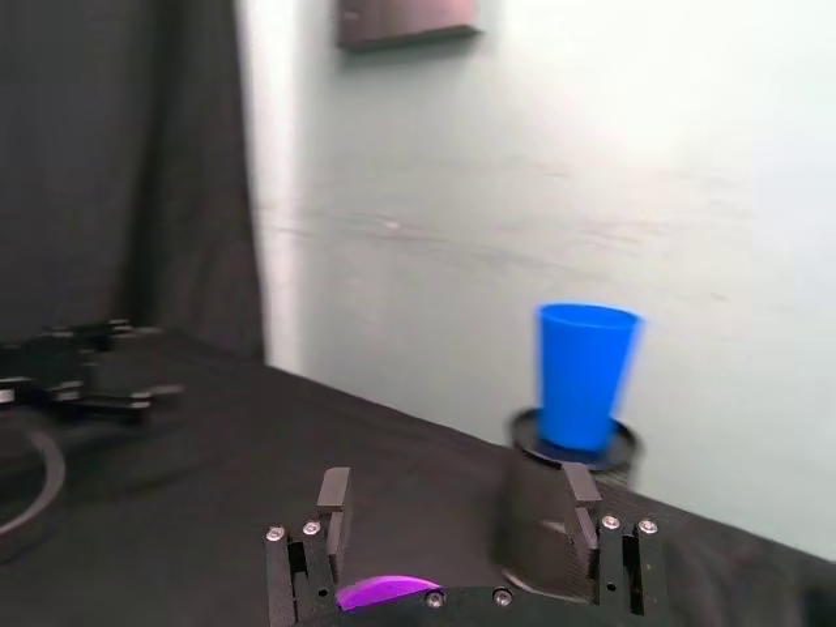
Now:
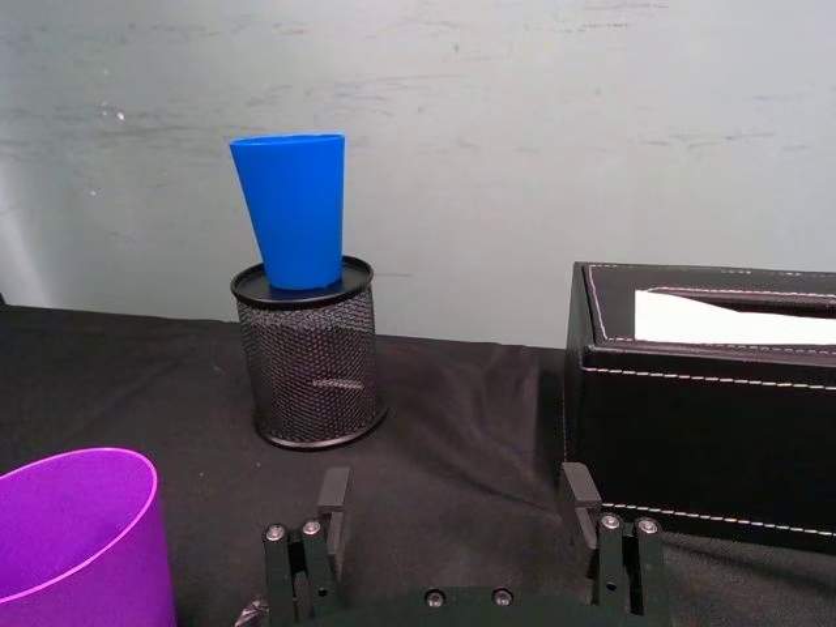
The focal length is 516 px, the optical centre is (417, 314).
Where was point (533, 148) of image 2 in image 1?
[796, 309]
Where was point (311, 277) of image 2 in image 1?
[582, 439]
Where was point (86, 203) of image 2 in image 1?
[347, 288]
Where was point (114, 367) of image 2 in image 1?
[369, 455]
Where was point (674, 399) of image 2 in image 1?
out of view
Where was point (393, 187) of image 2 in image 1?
hidden
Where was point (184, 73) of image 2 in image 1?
[452, 198]
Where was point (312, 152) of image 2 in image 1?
[613, 336]
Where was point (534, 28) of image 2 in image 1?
[817, 191]
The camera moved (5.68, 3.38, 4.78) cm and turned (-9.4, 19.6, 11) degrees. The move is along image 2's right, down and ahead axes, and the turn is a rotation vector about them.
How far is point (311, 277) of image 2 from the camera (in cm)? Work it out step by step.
In image 1: (582, 439)
Lens distortion: small
Without the rotation = (582, 439) rotated by (9.4, -19.6, -11) degrees = (411, 333)
Shift in x = 411 − 311 = 100 px
Pixels from centre = 411 − 417 = -6 px
Depth = (focal length × move right − pixels from centre × move ahead) ÷ shift = (516 × 5.68 − (-6) × 4.78) ÷ 100 = (2930.88 − (-28.68)) ÷ 100 = 2959.56 ÷ 100 = 29.6 cm
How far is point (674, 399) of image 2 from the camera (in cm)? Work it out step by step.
In image 1: out of view, so can't triangulate
Depth ≈ 21.3 cm
